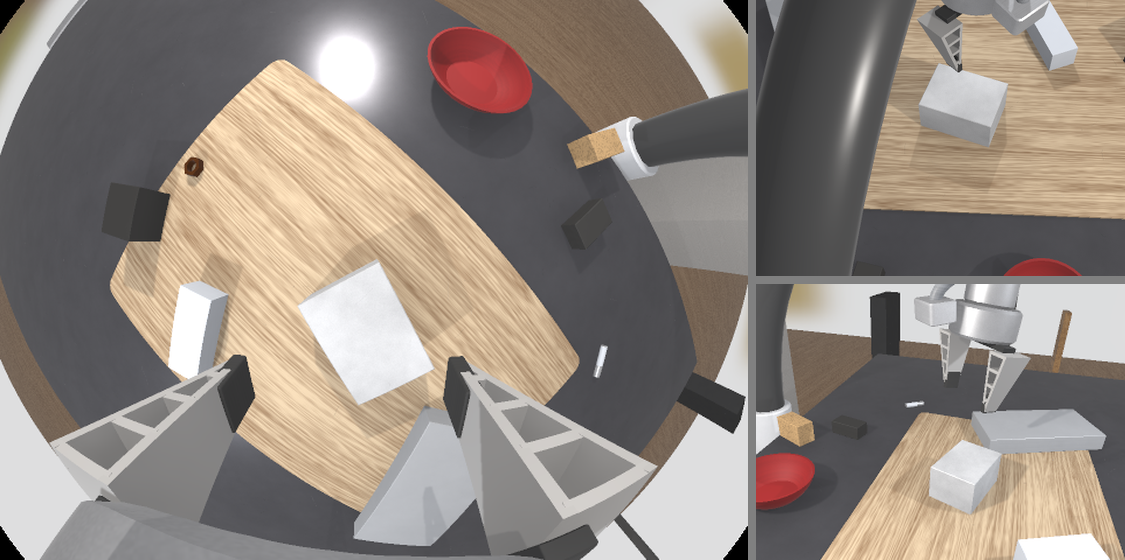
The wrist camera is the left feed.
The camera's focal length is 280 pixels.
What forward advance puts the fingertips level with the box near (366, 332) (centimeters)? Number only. 10.4
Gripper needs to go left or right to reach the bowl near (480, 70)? right
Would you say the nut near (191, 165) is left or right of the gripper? left
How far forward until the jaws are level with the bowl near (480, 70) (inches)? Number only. 7.4
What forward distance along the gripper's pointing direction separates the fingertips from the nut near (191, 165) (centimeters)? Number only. 16.9
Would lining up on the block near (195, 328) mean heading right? No.
